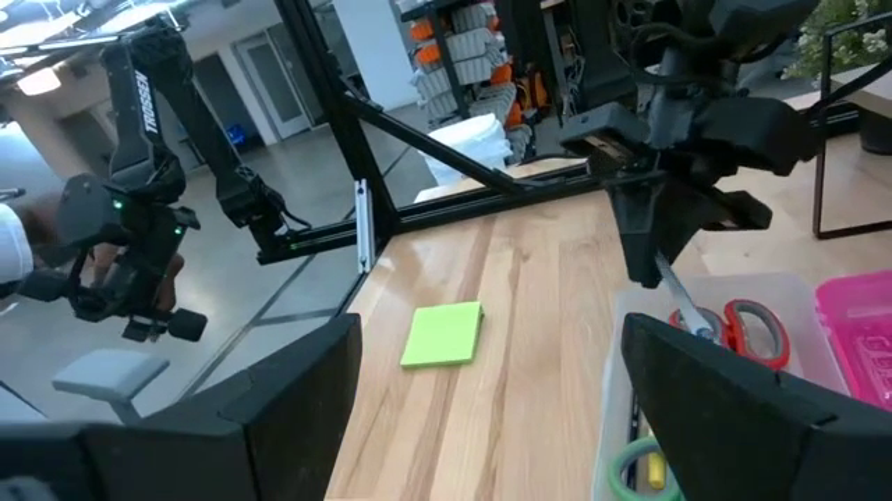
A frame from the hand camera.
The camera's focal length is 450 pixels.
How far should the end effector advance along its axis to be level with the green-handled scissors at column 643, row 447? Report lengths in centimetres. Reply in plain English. Close to 12.1 cm.
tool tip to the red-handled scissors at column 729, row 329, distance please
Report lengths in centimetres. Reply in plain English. It's 30.1 cm.
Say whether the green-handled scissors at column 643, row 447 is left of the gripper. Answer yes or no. no
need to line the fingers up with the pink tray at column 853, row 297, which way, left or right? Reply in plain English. Right, no doubt.
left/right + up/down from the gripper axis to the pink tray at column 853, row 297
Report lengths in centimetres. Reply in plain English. Aligning the claw with the pink tray at column 853, row 297 in the gripper's own frame takes 28.0 cm to the right and 8.7 cm down.
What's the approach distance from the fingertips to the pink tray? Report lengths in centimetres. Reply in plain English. It's 19.2 cm.
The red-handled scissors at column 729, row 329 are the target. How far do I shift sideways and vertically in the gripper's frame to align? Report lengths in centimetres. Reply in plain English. You'd move 19.8 cm to the right and 11.5 cm down.
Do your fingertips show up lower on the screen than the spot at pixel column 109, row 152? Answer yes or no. Yes.
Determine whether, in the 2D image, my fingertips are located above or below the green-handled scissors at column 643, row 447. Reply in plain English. In the 2D image, the fingertips are above the green-handled scissors at column 643, row 447.
